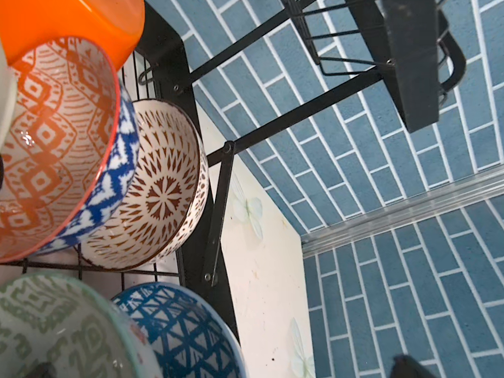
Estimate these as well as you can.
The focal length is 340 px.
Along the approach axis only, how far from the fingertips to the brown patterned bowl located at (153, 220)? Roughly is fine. 16 centimeters
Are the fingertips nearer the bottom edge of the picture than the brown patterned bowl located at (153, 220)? Yes
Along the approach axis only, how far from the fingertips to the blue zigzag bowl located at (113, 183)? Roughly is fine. 8 centimeters
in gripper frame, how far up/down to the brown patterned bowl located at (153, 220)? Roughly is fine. Down: 5 centimeters
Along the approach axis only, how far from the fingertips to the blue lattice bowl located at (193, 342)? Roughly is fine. 6 centimeters
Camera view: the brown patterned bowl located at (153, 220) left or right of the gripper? Left
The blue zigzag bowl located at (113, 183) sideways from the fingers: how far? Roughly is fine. Left: 5 centimeters
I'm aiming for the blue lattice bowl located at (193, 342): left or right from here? Left
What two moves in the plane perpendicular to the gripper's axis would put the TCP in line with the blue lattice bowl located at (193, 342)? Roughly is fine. Left: 1 centimeter and down: 7 centimeters
